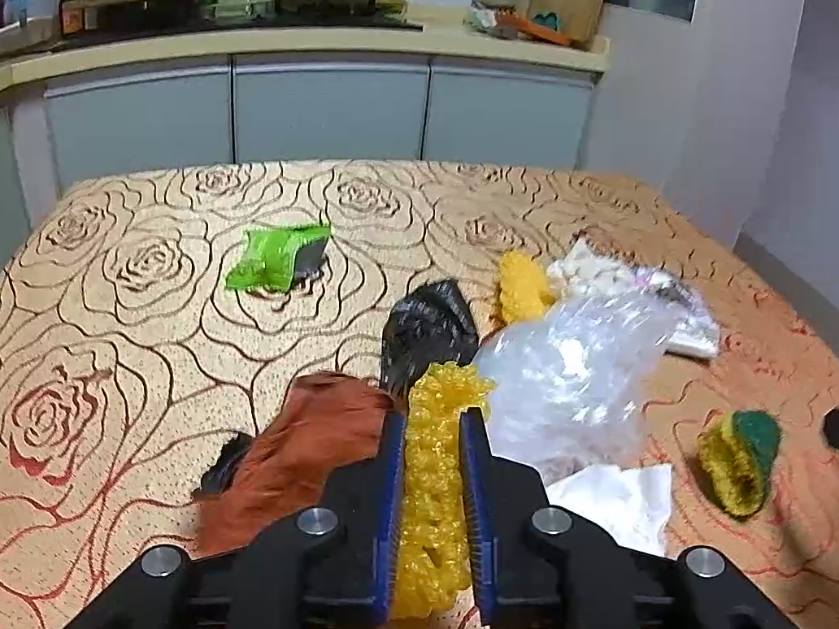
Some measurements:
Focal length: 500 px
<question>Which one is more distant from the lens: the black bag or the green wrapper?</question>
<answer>Of the two, the black bag and the green wrapper, the farther is the green wrapper.</answer>
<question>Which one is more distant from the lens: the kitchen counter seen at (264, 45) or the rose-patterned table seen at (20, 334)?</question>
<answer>Of the two, the kitchen counter and the rose-patterned table, the farther is the kitchen counter.</answer>
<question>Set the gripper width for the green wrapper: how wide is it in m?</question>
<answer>The real-world width of the green wrapper is close to 0.057 metres.</answer>
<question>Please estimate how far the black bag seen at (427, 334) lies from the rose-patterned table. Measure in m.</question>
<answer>In the real scene, the black bag and the rose-patterned table are separated by 0.256 metres, point to point.</answer>
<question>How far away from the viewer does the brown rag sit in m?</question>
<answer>The z-distance from the camera to the brown rag is 0.152 metres.</answer>
